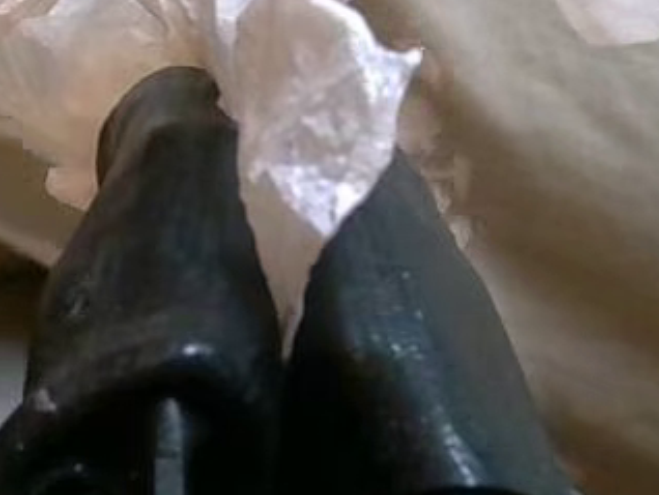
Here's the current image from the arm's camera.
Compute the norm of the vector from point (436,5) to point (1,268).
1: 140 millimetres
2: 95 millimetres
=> 1: 140 millimetres
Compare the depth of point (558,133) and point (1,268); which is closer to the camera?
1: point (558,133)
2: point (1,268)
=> 1: point (558,133)
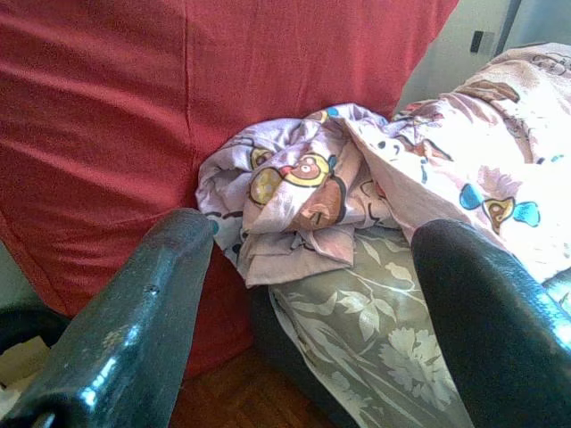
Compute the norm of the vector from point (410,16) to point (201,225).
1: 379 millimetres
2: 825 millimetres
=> 2: 825 millimetres
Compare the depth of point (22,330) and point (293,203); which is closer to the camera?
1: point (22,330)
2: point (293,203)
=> 2: point (293,203)
